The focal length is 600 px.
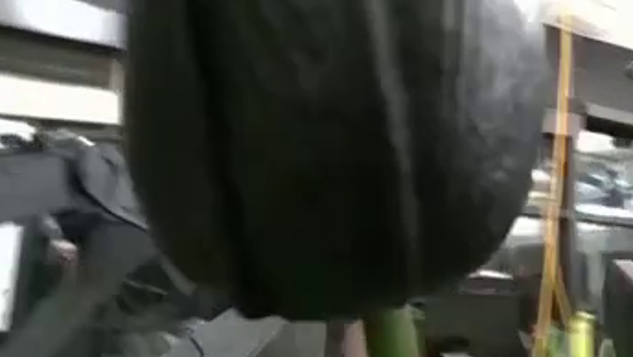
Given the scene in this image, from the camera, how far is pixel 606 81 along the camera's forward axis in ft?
14.283

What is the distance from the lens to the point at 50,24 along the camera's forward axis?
293.4cm

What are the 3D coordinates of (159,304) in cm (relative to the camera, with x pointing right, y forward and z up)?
(-10.2, 42.3, -8.4)

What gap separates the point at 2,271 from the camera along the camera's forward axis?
252.0 cm

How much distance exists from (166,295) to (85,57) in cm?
286.2

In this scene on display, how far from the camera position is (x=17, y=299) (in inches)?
99.35

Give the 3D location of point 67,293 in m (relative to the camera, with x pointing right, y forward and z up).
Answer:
(-0.145, 0.386, -0.069)

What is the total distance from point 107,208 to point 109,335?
78mm

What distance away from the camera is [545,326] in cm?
217.0

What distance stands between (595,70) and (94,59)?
3.420 meters

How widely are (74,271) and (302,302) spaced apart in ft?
1.190

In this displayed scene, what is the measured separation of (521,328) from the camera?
83.24 inches

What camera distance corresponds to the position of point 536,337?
2.134 m

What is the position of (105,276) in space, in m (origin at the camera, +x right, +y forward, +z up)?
(-0.127, 0.395, -0.061)

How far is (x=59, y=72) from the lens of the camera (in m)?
2.985

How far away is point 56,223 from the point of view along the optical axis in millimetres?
389
